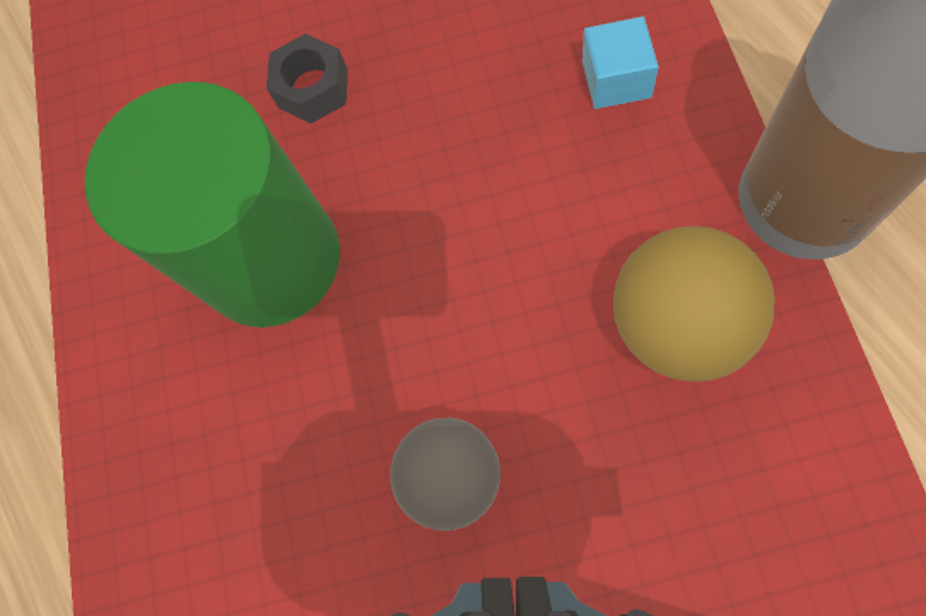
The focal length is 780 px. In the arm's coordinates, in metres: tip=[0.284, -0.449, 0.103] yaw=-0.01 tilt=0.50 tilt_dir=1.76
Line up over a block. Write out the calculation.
Block: at (619, 62)
Going straight down, the gripper lands at: (530, 578)
Offset right in the image: about 0.044 m
Offset up in the image: about 0.201 m
Image right, in the arm's axes = (cos(yaw), sin(yaw)) = (cos(-0.01), sin(-0.01)) = (1.000, -0.010)
Image up, in the arm's axes = (-sin(yaw), cos(yaw)) = (0.010, 1.000)
Move = offset right * image right + offset up * image up = 0.044 * (1.000, -0.010) + 0.201 * (0.010, 1.000) = (0.046, 0.201) m
Target = tip + move = (0.284, -0.449) + (0.046, 0.201) = (0.330, -0.248) m
Length of the move = sqrt(0.046^2 + 0.201^2) = 0.206 m
Lined up already (within 0.02 m)? 0.206 >= 0.02, so no
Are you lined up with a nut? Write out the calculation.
Nut: at (301, 63)
Going straight down, the gripper lands at: (530, 578)
Offset right in the image: about -0.099 m
Offset up in the image: about 0.224 m
Image right, in the arm's axes = (cos(yaw), sin(yaw)) = (cos(-0.01), sin(-0.01)) = (1.000, -0.010)
Image up, in the arm's axes = (-sin(yaw), cos(yaw)) = (0.010, 1.000)
Move = offset right * image right + offset up * image up = -0.099 * (1.000, -0.010) + 0.224 * (0.010, 1.000) = (-0.097, 0.225) m
Target = tip + move = (0.284, -0.449) + (-0.097, 0.225) = (0.187, -0.224) m
Length of the move = sqrt((-0.097)^2 + 0.225^2) = 0.245 m
Lined up (within 0.02 m)? 0.245 >= 0.02, so no
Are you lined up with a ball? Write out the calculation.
Ball: at (445, 473)
Going straight down, the gripper lands at: (530, 578)
Offset right in the image: about -0.027 m
Offset up in the image: about 0.036 m
Image right, in the arm's axes = (cos(yaw), sin(yaw)) = (cos(-0.01), sin(-0.01)) = (1.000, -0.010)
Image up, in the arm's axes = (-sin(yaw), cos(yaw)) = (0.010, 1.000)
Move = offset right * image right + offset up * image up = -0.027 * (1.000, -0.010) + 0.036 * (0.010, 1.000) = (-0.027, 0.036) m
Target = tip + move = (0.284, -0.449) + (-0.027, 0.036) = (0.257, -0.413) m
Length of the move = sqrt((-0.027)^2 + 0.036^2) = 0.045 m
Lined up (within 0.02 m)? 0.045 >= 0.02, so no
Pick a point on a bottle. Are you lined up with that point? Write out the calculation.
Bottle: at (894, 77)
Going straight down, the gripper lands at: (530, 578)
Offset right in the image: about 0.105 m
Offset up in the image: about 0.131 m
Image right, in the arm's axes = (cos(yaw), sin(yaw)) = (cos(-0.01), sin(-0.01)) = (1.000, -0.010)
Image up, in the arm's axes = (-sin(yaw), cos(yaw)) = (0.010, 1.000)
Move = offset right * image right + offset up * image up = 0.105 * (1.000, -0.010) + 0.131 * (0.010, 1.000) = (0.106, 0.130) m
Target = tip + move = (0.284, -0.449) + (0.106, 0.130) = (0.390, -0.319) m
Length of the move = sqrt(0.106^2 + 0.130^2) = 0.168 m
Lined up (within 0.02 m)? 0.168 >= 0.02, so no
